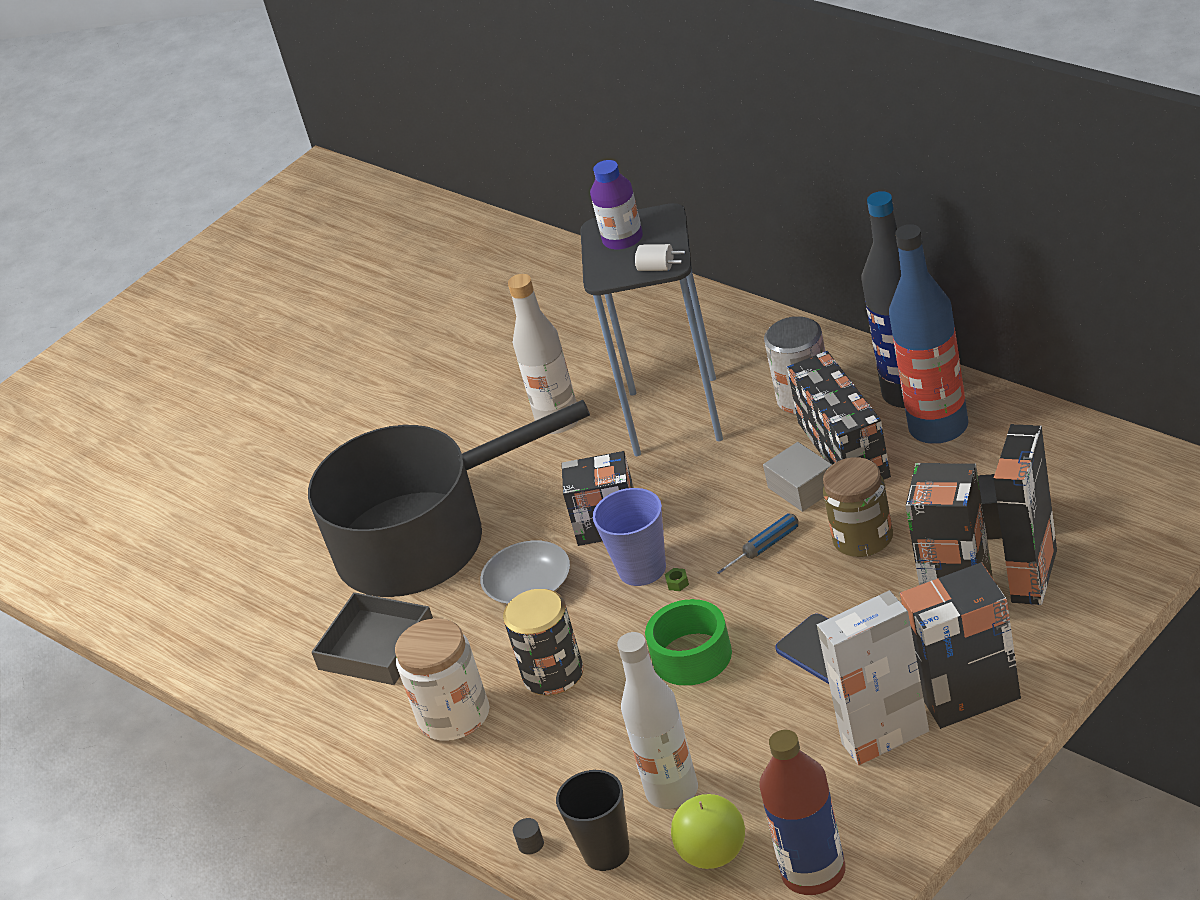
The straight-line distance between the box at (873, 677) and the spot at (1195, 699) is 0.8 meters.
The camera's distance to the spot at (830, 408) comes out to 3.2 meters.
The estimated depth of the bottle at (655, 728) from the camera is 2.8 meters.
